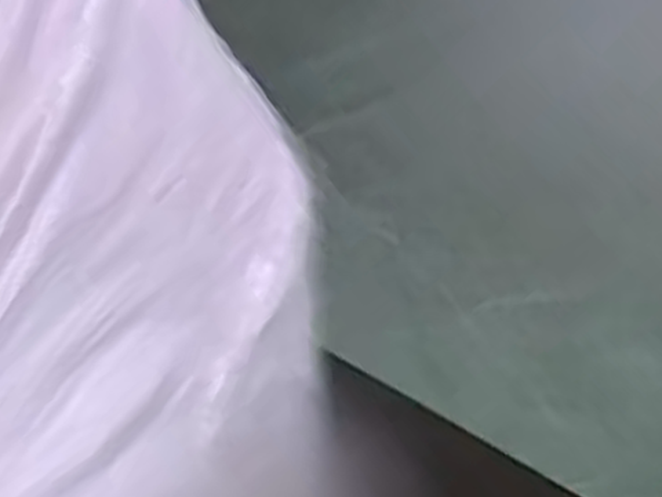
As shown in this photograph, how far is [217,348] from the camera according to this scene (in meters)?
0.415

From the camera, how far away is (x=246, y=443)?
407mm

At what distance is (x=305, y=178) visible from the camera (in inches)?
23.07

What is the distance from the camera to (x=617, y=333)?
0.617 meters

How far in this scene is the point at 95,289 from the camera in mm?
346

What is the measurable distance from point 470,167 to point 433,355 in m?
0.161

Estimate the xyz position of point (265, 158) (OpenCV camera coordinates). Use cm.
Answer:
(-3.6, -4.9, 54.4)

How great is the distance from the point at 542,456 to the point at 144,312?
0.270 metres

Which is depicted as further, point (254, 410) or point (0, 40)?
point (254, 410)

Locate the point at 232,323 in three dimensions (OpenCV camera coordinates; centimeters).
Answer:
(-4.4, 3.3, 43.5)

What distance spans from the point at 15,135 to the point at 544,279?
1.267ft

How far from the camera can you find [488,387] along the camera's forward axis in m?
0.569

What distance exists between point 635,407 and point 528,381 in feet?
0.196

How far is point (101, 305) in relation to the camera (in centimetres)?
34.5

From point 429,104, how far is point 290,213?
0.204m

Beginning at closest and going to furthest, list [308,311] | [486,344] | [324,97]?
[308,311], [486,344], [324,97]

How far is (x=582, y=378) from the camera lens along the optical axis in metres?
0.590

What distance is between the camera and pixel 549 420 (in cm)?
56.6

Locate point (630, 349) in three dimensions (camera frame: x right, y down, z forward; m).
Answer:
(0.171, 0.060, 0.611)

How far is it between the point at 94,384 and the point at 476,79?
487 mm

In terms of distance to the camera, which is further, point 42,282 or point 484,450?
point 484,450

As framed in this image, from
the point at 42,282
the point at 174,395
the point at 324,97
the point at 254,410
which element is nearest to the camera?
the point at 42,282

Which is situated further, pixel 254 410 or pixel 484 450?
pixel 484 450
